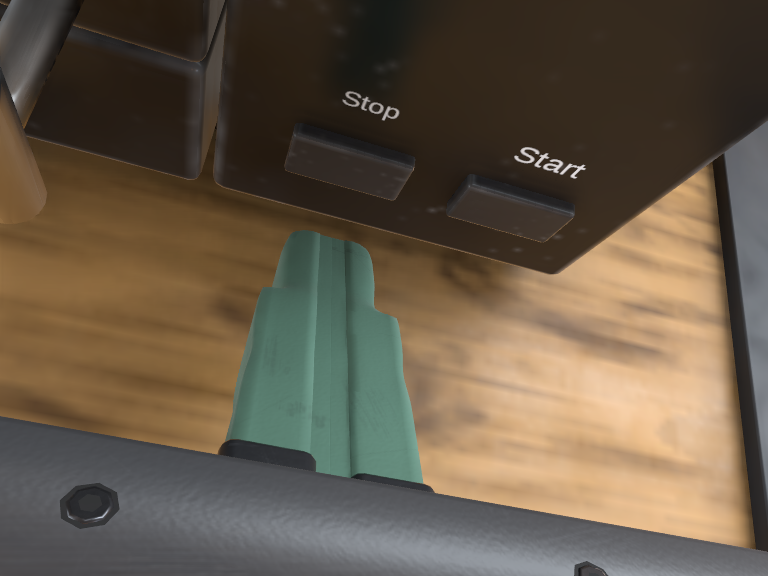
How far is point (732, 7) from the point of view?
10.4 centimetres

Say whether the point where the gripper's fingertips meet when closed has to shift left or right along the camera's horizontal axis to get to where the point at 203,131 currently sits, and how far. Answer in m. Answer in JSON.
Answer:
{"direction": "left", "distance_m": 0.030}

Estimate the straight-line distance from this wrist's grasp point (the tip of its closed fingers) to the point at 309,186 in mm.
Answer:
30

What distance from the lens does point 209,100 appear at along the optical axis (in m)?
0.15

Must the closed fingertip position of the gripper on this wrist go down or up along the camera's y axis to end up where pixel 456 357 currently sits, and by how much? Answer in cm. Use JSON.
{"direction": "down", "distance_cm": 2.6}

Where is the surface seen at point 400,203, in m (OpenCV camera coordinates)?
(0.005, -0.023, 0.171)

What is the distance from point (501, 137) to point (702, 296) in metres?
0.14

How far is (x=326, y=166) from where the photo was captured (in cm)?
15.3

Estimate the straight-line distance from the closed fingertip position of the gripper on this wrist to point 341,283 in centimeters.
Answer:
2.4

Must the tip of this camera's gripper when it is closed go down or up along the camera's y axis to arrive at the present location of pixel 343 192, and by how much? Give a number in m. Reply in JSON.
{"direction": "up", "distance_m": 0.022}

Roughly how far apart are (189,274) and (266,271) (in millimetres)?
22

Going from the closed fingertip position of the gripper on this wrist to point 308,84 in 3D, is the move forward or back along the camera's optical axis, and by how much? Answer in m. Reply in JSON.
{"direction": "back", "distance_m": 0.018}

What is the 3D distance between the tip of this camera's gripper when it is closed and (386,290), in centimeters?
4.9

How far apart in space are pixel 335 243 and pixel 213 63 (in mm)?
51

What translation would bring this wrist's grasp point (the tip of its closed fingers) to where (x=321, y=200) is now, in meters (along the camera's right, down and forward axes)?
(-0.002, -0.021, 0.023)

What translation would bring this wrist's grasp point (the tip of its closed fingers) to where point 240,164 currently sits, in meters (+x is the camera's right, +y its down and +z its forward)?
(-0.022, -0.029, 0.012)

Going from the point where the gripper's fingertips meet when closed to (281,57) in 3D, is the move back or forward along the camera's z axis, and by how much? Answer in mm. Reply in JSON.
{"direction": "back", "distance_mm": 24}

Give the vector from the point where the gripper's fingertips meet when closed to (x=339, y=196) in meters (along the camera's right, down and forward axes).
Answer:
(0.003, -0.021, 0.020)

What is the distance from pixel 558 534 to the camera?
0.07 metres

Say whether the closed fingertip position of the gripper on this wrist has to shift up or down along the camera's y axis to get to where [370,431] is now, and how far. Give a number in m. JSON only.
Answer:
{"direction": "down", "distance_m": 0.025}
